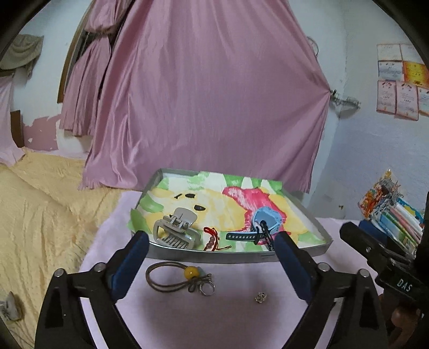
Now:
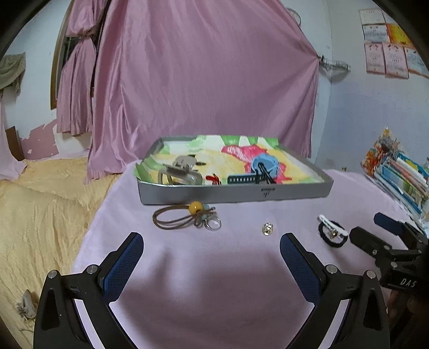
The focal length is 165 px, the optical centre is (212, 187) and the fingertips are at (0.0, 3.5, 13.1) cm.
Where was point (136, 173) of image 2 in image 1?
[130, 223]
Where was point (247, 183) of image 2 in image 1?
[246, 242]
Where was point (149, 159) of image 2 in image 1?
[146, 198]
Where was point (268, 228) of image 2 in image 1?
[261, 296]
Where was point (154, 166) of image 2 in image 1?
[150, 206]
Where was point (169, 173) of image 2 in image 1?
[167, 228]
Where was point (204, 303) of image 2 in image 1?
out of view
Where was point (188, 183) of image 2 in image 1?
[185, 242]
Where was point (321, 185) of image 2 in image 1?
[320, 247]
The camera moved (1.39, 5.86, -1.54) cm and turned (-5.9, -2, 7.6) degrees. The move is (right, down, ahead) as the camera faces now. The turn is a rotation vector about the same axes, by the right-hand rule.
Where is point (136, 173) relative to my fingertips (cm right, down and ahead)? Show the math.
Same point in image 1: (130, 223)
Lens distortion: too large to triangulate
Estimated depth ≈ 20.1 cm
Right of the camera ≈ -10.0 cm
Down from the camera ≈ -1.9 cm
Offset = (right, down, depth) − fingertips = (-10.0, -1.9, 20.1) − (0.0, 3.5, 13.1) = (-10.0, -5.4, 7.0) cm
Between the fingers? no
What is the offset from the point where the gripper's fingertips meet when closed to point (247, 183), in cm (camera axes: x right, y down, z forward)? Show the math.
Same point in image 1: (246, 242)
Lens distortion: small
Without the rotation = (246, 242) rotated by (5.9, 2, -7.6) degrees = (257, 219)
Disparity in y = 219 − 183 = 36 px
Pixels from centre = 219 − 187 = 32 px
Depth = (focal length × move down − pixels from centre × move ahead) ÷ disparity = (165 × 5.86 − 32 × (-1.54)) ÷ 36 = (966.9 − (-49.28)) ÷ 36 = 1016.18 ÷ 36 = 28.2 cm
Right of the camera ≈ 6.2 cm
Down from the camera ≈ -0.7 cm
Offset = (right, down, depth) − fingertips = (6.2, -0.7, 28.2) − (0.0, 3.5, 13.1) = (6.2, -4.2, 15.1) cm
Between the fingers? no
